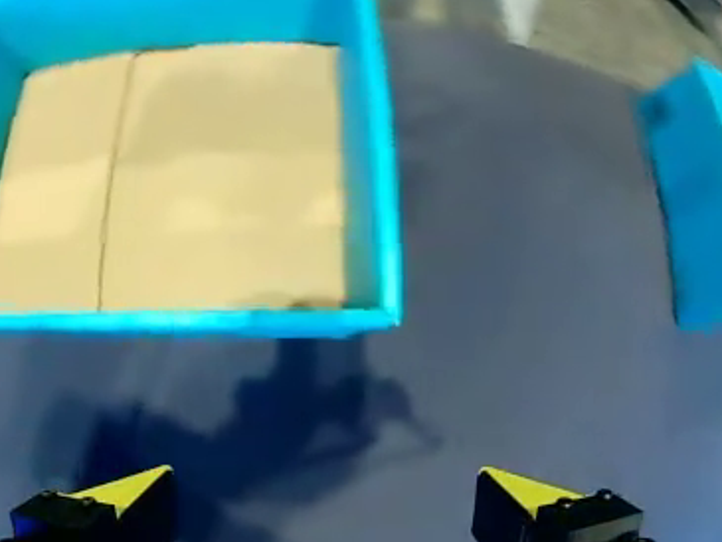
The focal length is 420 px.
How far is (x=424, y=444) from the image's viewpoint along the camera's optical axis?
0.34m

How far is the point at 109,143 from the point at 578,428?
1.761ft

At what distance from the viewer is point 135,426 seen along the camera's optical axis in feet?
0.98

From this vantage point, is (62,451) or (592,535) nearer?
(592,535)

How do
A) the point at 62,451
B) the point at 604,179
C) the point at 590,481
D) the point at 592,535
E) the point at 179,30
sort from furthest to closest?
the point at 604,179 → the point at 590,481 → the point at 179,30 → the point at 62,451 → the point at 592,535

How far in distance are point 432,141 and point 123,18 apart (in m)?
0.32

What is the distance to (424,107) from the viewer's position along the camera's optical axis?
395 millimetres

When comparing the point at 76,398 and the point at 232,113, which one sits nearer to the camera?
the point at 76,398

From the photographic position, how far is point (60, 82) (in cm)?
32.7

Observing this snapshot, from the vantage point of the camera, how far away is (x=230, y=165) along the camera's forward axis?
0.34 meters

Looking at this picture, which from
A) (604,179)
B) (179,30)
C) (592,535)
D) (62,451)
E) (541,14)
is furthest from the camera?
(541,14)

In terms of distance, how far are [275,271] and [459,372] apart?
0.592ft

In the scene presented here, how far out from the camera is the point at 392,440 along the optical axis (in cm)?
33.3

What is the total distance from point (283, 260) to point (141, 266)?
0.12 m

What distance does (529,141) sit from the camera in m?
0.41

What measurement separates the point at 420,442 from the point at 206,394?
0.19 metres

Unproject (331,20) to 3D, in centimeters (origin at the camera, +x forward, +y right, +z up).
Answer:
(34.8, -2.3, 24.0)

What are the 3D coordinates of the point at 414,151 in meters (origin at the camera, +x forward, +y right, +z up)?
(0.383, 0.051, 0.113)

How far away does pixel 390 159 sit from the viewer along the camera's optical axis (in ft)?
0.73

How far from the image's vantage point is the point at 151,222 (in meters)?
0.33

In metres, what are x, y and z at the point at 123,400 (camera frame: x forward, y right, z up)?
(0.300, -0.200, -0.106)

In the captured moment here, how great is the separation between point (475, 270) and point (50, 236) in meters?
0.39

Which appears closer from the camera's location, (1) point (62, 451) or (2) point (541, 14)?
(1) point (62, 451)
